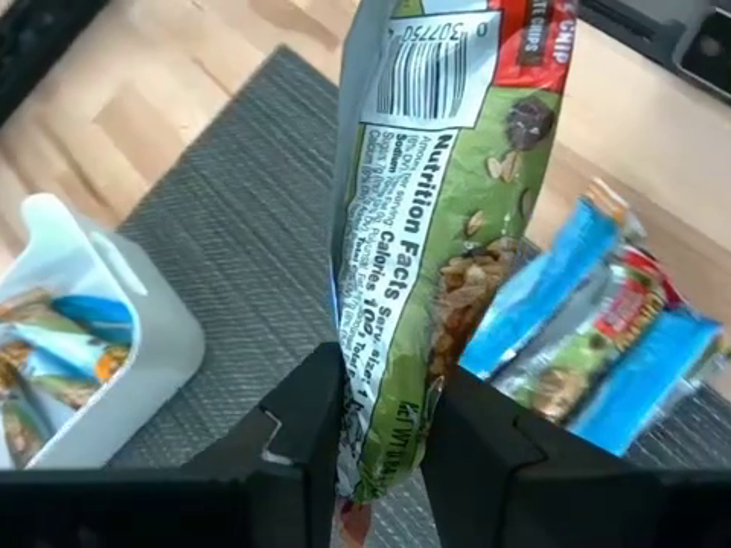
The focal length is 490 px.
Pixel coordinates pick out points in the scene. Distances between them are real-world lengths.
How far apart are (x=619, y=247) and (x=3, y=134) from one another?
507mm

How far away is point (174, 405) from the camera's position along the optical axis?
0.329m

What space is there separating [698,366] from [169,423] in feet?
1.006

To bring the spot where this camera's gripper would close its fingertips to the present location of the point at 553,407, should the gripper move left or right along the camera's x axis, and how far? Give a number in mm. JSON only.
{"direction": "right", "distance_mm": 92}

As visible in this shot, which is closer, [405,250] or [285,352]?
[405,250]

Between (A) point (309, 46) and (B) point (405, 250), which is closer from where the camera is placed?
(B) point (405, 250)

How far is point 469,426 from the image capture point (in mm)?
70

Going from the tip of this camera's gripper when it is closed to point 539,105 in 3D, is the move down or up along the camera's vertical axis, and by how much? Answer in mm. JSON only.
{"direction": "up", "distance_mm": 46}

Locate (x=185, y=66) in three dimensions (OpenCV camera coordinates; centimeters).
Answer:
(-14.7, -16.9, 39.0)

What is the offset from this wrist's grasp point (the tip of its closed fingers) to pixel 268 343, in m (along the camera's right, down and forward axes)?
(-0.066, 0.026, 0.211)

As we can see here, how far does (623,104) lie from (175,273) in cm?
30.9

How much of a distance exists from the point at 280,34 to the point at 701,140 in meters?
0.285

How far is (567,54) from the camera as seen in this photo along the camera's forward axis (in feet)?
0.253

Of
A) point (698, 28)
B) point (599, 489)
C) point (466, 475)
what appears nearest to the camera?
point (599, 489)

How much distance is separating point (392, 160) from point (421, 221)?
0.012 meters

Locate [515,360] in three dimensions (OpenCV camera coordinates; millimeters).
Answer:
(77, 45, 261)

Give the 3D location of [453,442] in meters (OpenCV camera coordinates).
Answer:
(0.013, 0.026, 0.076)

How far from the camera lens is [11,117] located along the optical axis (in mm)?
431

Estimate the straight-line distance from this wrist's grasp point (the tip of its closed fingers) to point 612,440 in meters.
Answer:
0.178

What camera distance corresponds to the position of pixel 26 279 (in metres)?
0.332

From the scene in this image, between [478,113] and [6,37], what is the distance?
1.724 feet

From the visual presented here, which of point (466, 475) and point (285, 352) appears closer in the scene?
point (466, 475)

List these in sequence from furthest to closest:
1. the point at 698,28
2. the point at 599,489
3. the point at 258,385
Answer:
the point at 258,385, the point at 698,28, the point at 599,489

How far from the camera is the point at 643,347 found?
0.247 meters

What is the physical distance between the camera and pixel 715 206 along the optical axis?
0.275m

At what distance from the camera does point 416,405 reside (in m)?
0.085

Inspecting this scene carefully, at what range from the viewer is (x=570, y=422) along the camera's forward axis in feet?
0.828
